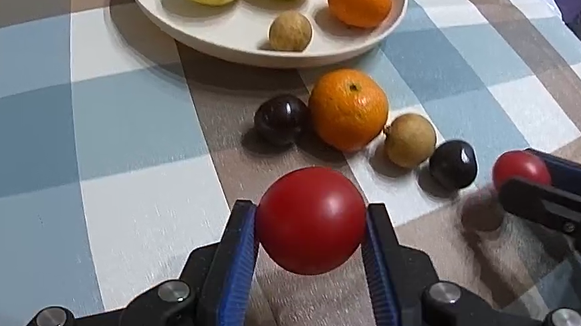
Query: If the fingers spread to 2 in, is the orange at (x=348, y=106) narrow enough for them? Answer yes or no.
Result: yes
Query: Keeping the orange at (x=348, y=106) where it is, which way must the plate at (x=245, y=15) be moved to reach it, right or left?
Result: right
Query: If the red tomato at (x=311, y=214) marks the destination, how far should the plate at (x=245, y=15) travel left/right, up/down and forward/back as the camera sees it?
Result: right: 1.7 in; down: 3.4 in; back: 6.1 in
Query: In the robot's view, is the red tomato at (x=311, y=214) narrower than 2.2 in? Answer yes or no.
Result: yes
Query: When the red tomato at (x=311, y=214) is moved to the orange at (x=348, y=106), is the motion up or down in the image?
Result: up
Query: Does the orange at (x=348, y=106) have to move farther from or closer to the camera to get to the red tomato at (x=311, y=214)?
Result: closer
